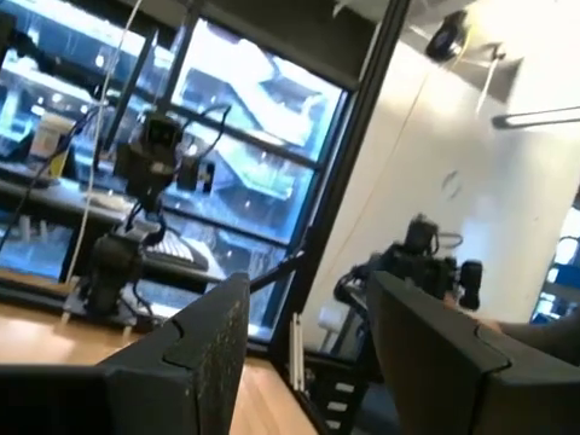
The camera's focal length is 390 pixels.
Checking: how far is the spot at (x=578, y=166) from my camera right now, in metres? I'd estimate 3.546 metres.
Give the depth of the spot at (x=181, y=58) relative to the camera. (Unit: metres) Its depth is about 3.236 metres.
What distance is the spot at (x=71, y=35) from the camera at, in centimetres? The spot at (x=71, y=35) sits about 285.6 centimetres away.
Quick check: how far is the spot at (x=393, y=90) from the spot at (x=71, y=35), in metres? It's about 2.520 metres.
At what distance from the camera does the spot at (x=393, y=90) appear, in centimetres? I'd say 317.0 centimetres.
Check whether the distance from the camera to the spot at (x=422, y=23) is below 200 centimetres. Nope
